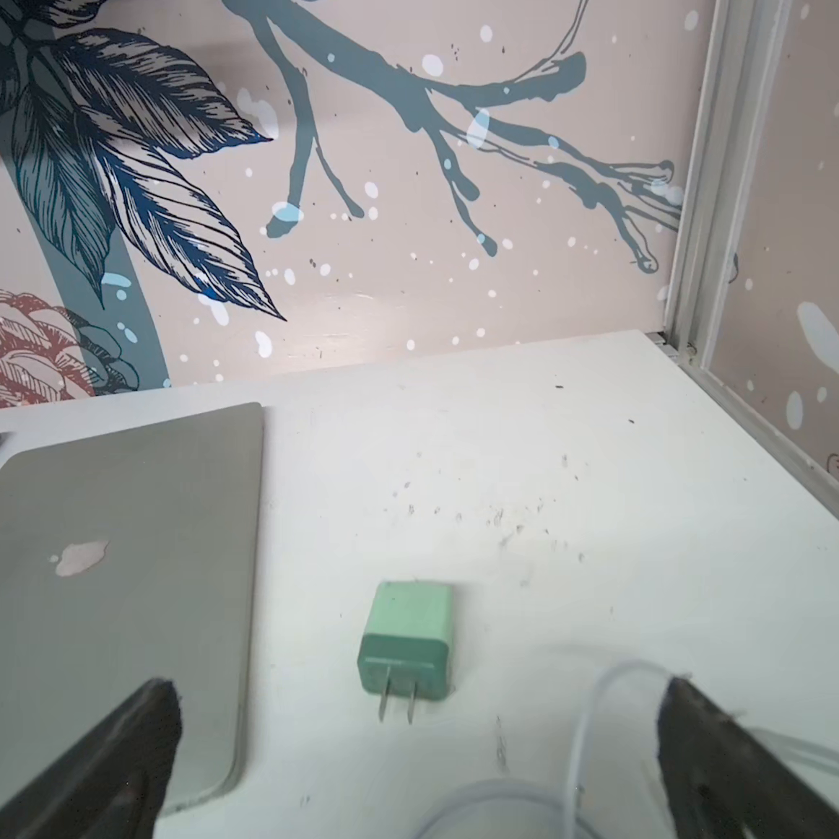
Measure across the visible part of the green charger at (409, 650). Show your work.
Actual size ≈ 4.1 cm
Edges: (360, 647), (449, 654)
Apparent size = √((449 - 360)² + (654 - 647)²) = 89 px
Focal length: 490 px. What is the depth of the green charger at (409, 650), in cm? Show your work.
Distance = focal length × actual size / apparent size = 490 × 4.1 / 89 = 22.6 cm
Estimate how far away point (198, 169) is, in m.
0.468
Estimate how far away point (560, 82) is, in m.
0.457
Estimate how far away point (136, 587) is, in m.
0.280
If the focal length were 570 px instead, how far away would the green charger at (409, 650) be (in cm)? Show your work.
Distance = focal length × actual size / apparent size = 570 × 4.1 / 89 = 26.3 cm
